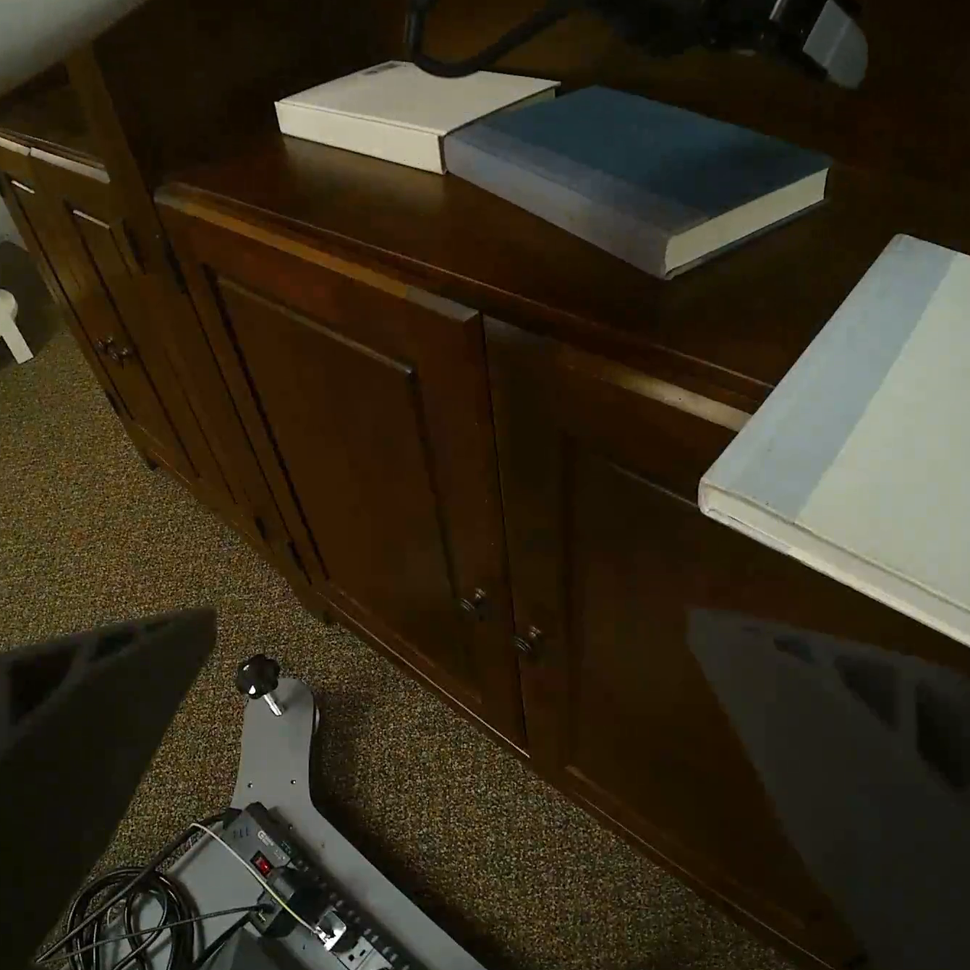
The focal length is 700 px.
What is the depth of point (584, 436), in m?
0.418
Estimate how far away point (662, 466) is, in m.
0.386
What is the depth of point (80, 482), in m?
1.522
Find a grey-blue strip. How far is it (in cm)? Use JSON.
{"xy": [814, 409], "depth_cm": 28.9}
